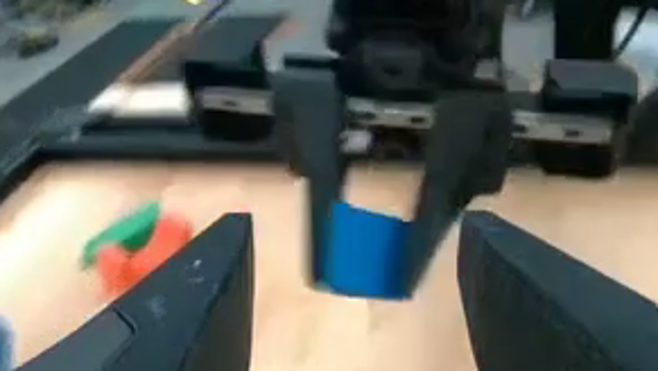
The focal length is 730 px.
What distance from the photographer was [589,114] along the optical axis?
0.29 m

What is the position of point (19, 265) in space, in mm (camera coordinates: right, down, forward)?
(-225, 58, 523)

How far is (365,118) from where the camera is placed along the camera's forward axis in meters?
0.30

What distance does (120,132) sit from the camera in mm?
667

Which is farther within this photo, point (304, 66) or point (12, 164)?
point (12, 164)

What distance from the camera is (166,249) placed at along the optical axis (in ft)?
1.61

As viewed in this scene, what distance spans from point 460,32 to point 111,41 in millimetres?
3653

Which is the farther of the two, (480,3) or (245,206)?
(245,206)

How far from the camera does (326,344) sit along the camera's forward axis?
42.6 cm

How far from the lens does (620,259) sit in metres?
0.47

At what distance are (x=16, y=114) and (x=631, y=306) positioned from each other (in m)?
3.18

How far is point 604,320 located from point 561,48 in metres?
0.88

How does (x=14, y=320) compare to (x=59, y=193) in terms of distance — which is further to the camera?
(x=59, y=193)

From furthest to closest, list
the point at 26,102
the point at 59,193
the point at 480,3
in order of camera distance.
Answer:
the point at 26,102, the point at 59,193, the point at 480,3

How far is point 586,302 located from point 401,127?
23.9cm

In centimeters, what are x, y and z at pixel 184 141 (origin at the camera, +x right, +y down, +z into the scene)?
(-12.8, -3.9, 64.0)

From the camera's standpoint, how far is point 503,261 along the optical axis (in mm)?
89

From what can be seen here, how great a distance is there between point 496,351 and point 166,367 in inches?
1.81

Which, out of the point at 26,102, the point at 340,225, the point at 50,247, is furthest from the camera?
the point at 26,102

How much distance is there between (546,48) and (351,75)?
2.208 ft

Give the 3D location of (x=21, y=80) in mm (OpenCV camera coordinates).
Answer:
(-1440, -491, 3311)

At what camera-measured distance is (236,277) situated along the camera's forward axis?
0.284ft

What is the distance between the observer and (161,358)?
0.07 metres
